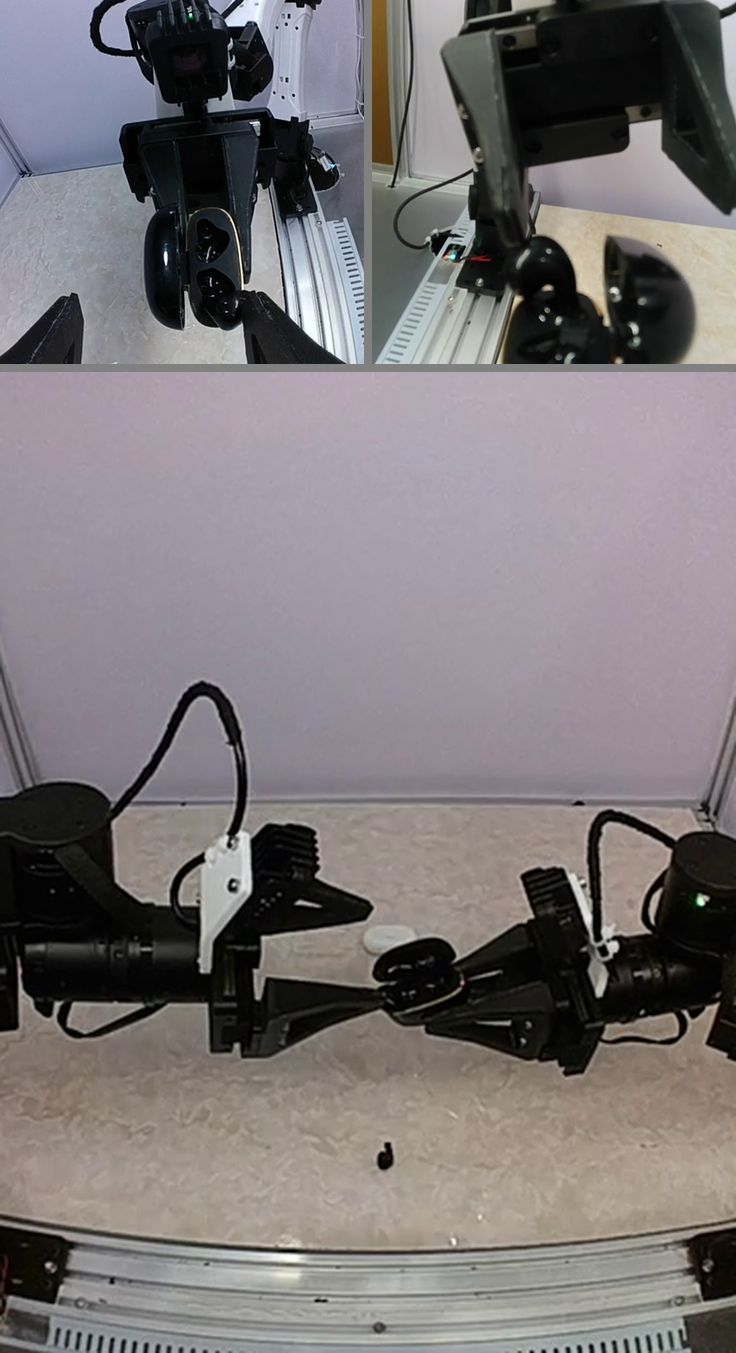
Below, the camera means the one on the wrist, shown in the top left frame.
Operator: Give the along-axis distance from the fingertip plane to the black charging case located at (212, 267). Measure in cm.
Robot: 2.5 cm
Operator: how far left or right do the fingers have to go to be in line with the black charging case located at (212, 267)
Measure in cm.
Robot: 2.2 cm right
